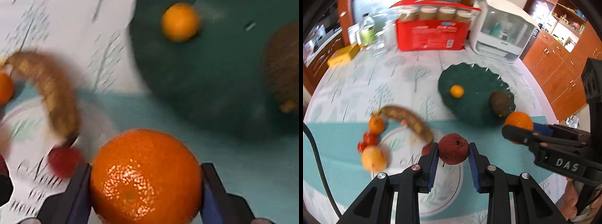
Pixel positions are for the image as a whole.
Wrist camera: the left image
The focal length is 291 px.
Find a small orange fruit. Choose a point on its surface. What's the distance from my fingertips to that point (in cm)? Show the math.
Where the fingertips would meet: at (147, 174), depth ~ 12.9 cm
Small orange fruit: at (180, 21), depth ~ 26.7 cm
Forward = object depth - fingertip depth = 26.7 - 12.9 = 13.8 cm
Right of the fingertips ~ 3.3 cm
Down from the fingertips ~ -10.6 cm
Distance = sqrt(forward**2 + right**2 + down**2) = sqrt(13.8**2 + 3.3**2 + (-10.6)**2) = 17.7 cm
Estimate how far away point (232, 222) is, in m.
0.079
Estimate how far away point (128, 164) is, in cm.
10.0
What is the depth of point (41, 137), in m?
0.290
